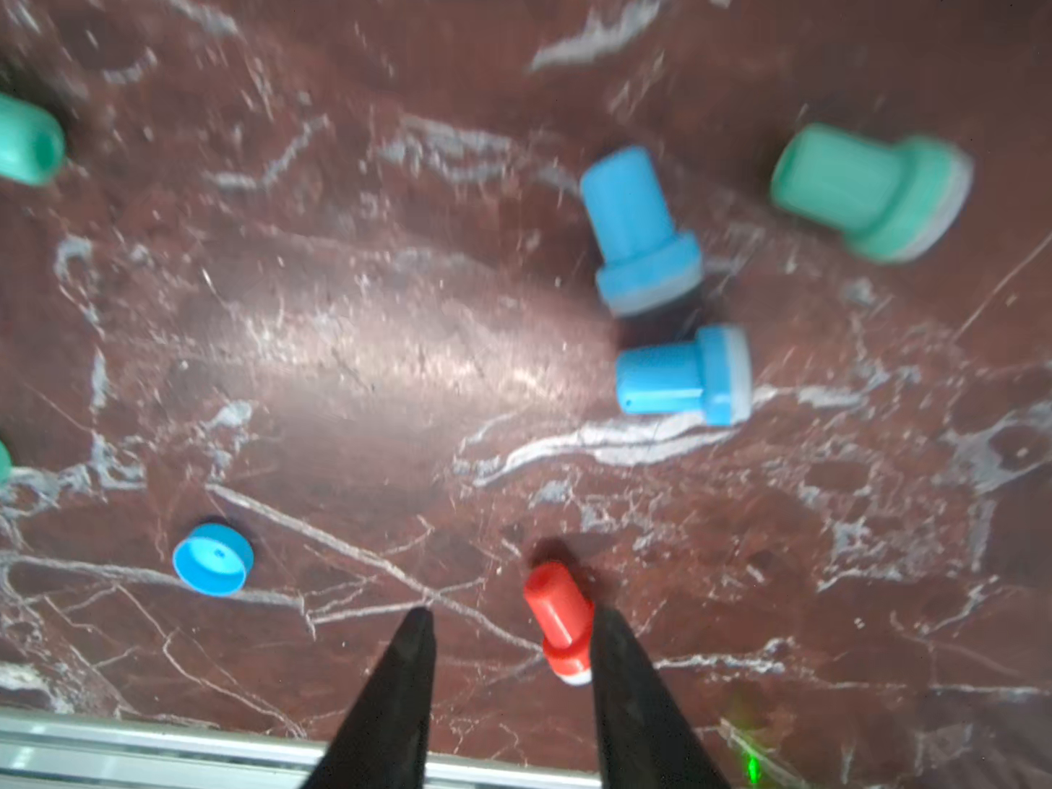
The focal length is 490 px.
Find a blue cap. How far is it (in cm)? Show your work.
Location: (211, 558)
Endpoints: (189, 534), (241, 586)
Span in the image = √((241 − 189)² + (586 − 534)²) = 74 px
Actual span ≈ 2.7 cm
Depth = focal length × actual span ÷ span in the image = 490 × 2.7 ÷ 74 = 17.9 cm
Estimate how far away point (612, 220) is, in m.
0.121
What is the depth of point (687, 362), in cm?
13.3
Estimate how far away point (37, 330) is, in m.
0.156
